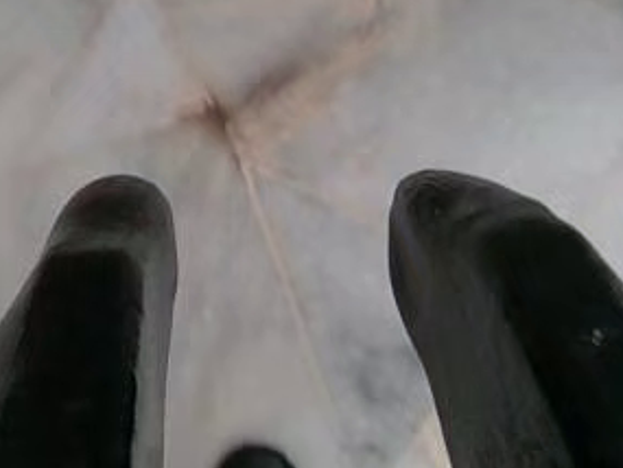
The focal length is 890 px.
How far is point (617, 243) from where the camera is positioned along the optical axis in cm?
69.2

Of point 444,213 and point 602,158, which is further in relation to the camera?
point 602,158

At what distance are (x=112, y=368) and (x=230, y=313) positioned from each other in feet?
2.01

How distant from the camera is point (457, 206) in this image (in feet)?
0.29

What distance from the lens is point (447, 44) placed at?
2.321 ft

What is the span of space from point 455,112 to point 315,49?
0.12 metres

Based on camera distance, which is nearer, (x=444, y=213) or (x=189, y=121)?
(x=444, y=213)

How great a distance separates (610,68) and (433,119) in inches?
5.61

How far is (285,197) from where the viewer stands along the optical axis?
0.69 meters

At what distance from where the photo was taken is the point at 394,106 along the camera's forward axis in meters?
0.70

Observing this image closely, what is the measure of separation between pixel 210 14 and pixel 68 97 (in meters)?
0.13

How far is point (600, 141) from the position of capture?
70.2 cm

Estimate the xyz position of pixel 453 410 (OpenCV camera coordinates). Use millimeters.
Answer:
(13, 17, 90)

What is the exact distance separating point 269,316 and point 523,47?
289mm

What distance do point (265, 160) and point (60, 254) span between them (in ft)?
2.03

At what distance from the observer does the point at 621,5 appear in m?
0.72

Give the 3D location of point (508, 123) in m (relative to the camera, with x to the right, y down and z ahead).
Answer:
(0.149, -0.085, 0.701)

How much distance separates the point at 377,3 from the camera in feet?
2.33

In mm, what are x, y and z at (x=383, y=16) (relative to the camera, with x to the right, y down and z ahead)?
(57, -174, 710)

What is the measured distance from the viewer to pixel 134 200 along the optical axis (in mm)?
88
